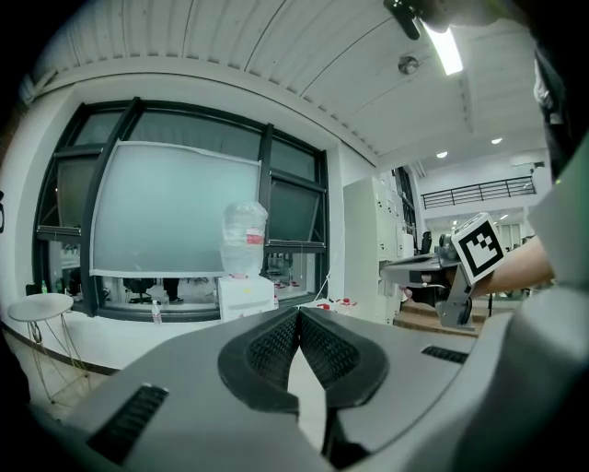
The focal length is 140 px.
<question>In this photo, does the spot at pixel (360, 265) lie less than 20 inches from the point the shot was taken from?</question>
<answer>No</answer>
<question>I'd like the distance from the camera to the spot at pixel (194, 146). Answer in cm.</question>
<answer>112.4 centimeters from the camera.</answer>
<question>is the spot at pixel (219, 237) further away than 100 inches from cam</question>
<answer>No</answer>
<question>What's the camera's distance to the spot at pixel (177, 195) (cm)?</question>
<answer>101.5 centimeters or so.</answer>
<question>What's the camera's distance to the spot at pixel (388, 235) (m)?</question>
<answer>Close to 1.445 meters.</answer>
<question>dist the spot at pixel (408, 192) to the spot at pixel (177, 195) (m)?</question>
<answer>Roughly 7.115 meters in a straight line.</answer>
